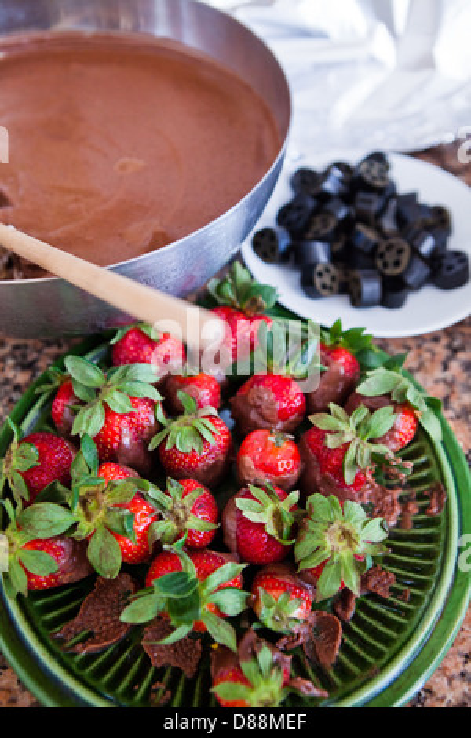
From where this photo was taken, how far away is the strawberry seen at (192, 594)? Use cm. No need to be exact.

39 cm

Quick question, how long is the green strawberry leaf seen at (104, 553)? Use cm. No need to be exact.

2 cm

Looking at the strawberry seen at (192, 594), how wide is it? Use cm. No need to be exact.

4 cm

